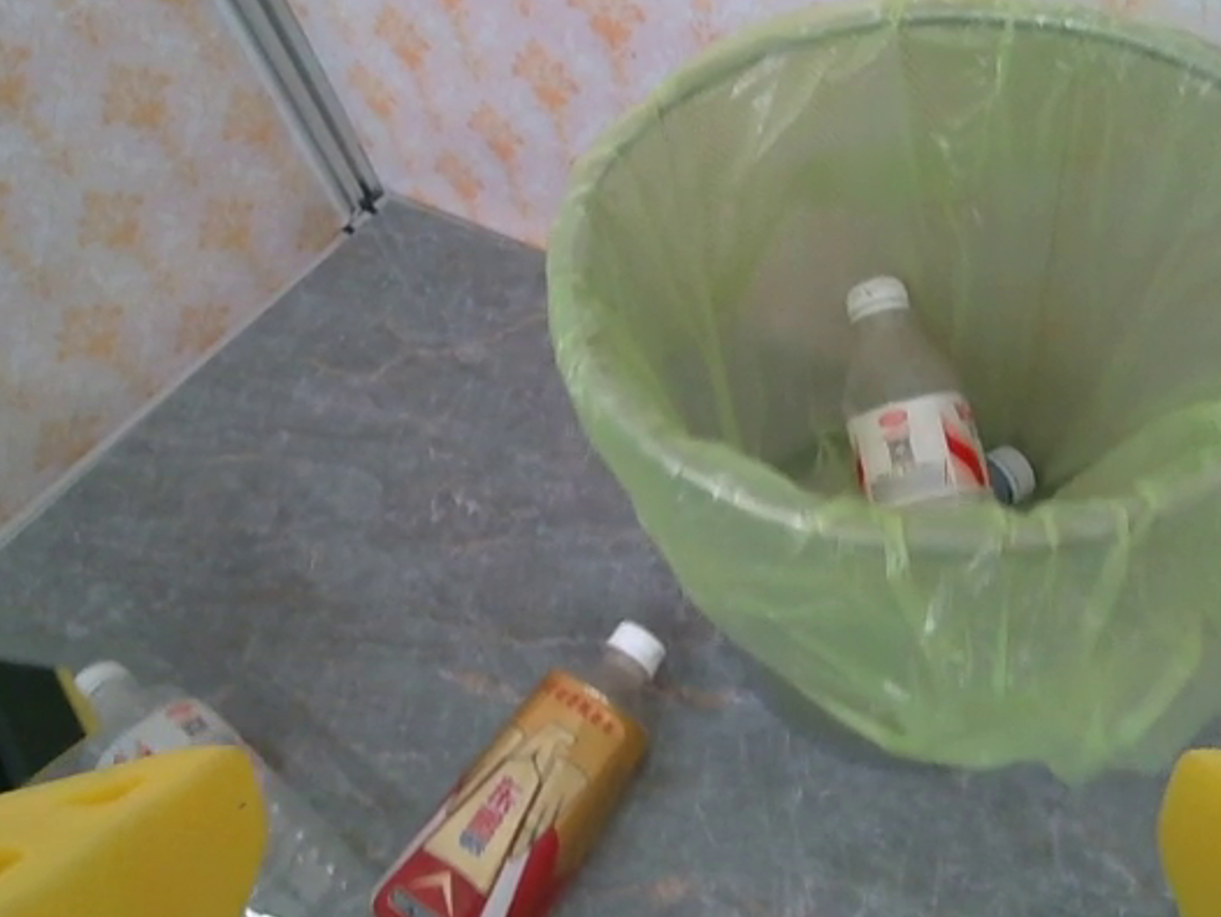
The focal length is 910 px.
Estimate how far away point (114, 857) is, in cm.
7.3
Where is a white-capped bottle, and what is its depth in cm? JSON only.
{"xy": [908, 423], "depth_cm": 44.4}
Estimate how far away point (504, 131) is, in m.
0.68
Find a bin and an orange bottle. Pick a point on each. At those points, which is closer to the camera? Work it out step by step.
Bin: at (655, 435), depth: about 26.5 cm
Orange bottle: at (516, 818), depth: about 42.1 cm
Compare the depths: 26.5 < 42.1
Closer to the camera: bin
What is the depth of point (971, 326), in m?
0.47
